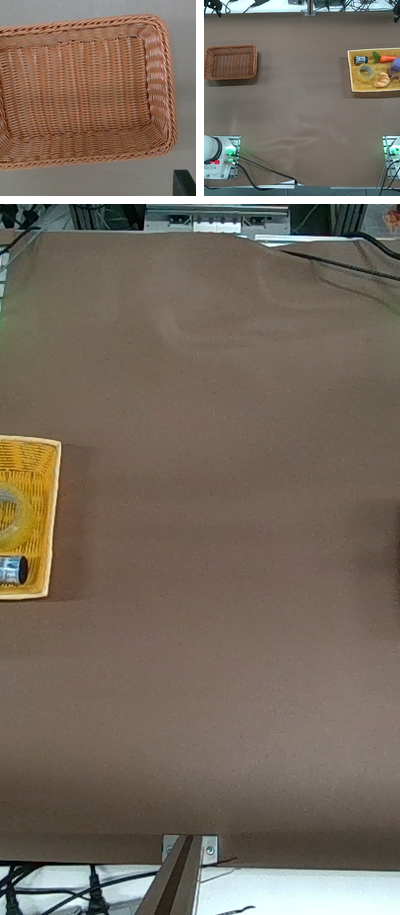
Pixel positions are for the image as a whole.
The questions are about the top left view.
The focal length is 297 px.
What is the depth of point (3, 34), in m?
0.486
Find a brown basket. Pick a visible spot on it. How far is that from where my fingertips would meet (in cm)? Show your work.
Where the fingertips would meet: at (86, 176), depth ≈ 16.4 cm
Brown basket: at (64, 23), depth ≈ 48.2 cm
Forward = object depth - fingertip depth = 48.2 - 16.4 = 31.8 cm
Right of the fingertips ≈ -5.6 cm
Down from the fingertips ≈ -12.9 cm
Straight-line distance = √(forward² + right² + down²) = √(31.8² + (-5.6)² + (-12.9)²) = 34.8 cm
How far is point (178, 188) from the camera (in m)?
0.138
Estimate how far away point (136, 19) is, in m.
0.482
